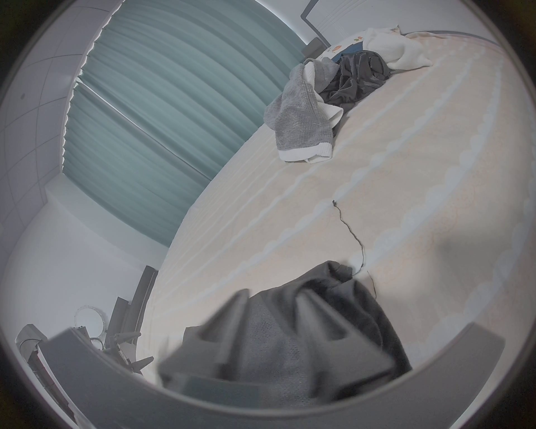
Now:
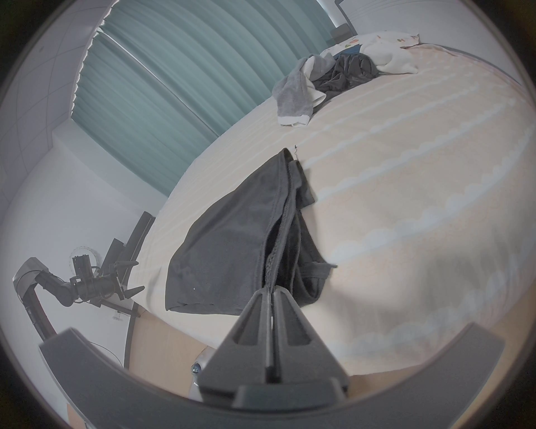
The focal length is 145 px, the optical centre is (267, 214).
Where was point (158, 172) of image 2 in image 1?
[155, 224]
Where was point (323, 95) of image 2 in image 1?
[340, 110]
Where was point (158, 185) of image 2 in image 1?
[157, 236]
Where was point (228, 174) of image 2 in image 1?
[226, 245]
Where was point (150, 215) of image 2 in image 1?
[153, 269]
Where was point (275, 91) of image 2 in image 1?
[268, 117]
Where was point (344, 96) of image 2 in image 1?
[364, 107]
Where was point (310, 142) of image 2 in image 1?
[360, 192]
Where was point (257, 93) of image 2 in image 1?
[243, 129]
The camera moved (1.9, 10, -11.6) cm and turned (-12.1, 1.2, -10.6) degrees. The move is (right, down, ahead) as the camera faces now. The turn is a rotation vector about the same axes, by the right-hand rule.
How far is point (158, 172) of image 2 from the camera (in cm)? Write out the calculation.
Match in image 1: (155, 224)
Lens distortion: too large to triangulate
Depth ~ 194.2 cm
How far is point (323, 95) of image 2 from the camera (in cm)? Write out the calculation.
Match in image 1: (340, 110)
Lens distortion: too large to triangulate
Depth ~ 28.3 cm
